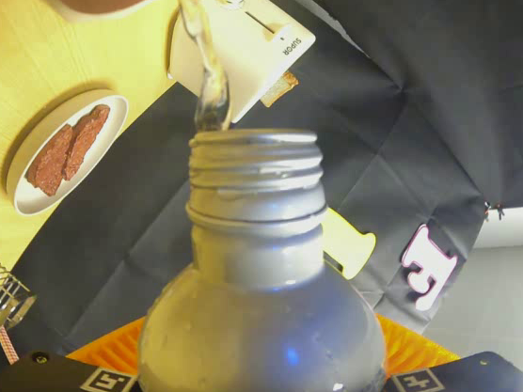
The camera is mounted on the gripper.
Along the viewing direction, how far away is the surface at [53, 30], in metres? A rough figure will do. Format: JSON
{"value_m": 0.15}
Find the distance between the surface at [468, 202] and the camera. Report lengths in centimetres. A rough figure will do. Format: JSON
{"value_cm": 114}
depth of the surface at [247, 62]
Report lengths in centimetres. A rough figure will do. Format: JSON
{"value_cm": 33}
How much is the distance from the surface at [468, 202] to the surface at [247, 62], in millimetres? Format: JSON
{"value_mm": 1249}
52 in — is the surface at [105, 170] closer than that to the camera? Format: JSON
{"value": true}
